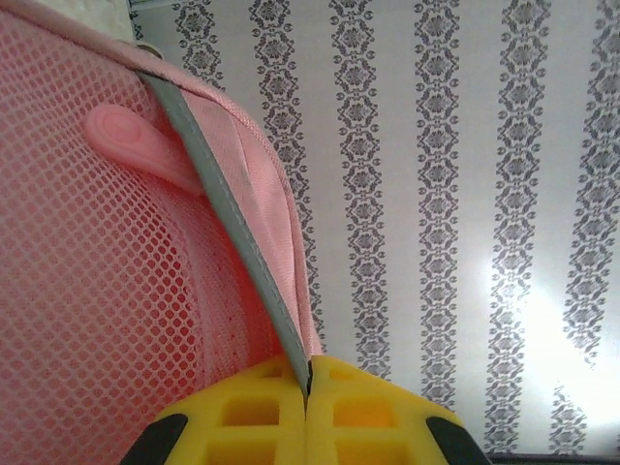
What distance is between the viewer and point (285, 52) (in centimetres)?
65.0

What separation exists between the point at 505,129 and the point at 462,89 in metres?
0.100

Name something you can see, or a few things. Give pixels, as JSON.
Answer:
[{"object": "student bag", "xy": [97, 271]}]

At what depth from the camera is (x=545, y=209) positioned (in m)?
0.676

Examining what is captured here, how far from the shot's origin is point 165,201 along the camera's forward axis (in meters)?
0.095

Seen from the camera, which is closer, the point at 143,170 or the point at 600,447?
the point at 143,170

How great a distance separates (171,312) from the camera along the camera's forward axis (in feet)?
0.306

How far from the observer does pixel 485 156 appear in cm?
66.1

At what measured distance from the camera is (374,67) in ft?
2.097

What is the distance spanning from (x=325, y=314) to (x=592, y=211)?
1.722 feet

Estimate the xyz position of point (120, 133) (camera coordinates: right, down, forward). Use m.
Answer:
(-0.042, -0.024, 0.087)

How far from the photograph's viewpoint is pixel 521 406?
0.813 metres

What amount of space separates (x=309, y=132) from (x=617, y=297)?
65.5 cm

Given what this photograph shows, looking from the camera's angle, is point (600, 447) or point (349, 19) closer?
point (349, 19)

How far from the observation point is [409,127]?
0.662 metres

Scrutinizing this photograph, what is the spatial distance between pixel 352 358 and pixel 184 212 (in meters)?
0.792

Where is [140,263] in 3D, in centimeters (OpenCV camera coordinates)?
(-3.9, 0.7, 9.2)

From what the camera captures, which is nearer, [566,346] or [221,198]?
[221,198]
